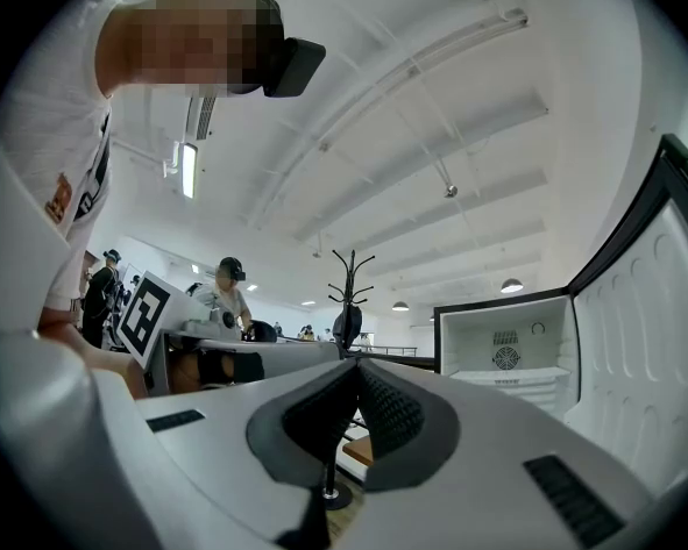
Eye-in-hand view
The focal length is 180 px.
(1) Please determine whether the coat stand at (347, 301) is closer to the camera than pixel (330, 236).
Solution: yes
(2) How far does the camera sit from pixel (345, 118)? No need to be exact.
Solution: 2.2 metres
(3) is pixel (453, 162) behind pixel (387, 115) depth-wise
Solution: yes
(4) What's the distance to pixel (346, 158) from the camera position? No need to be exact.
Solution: 3.0 metres
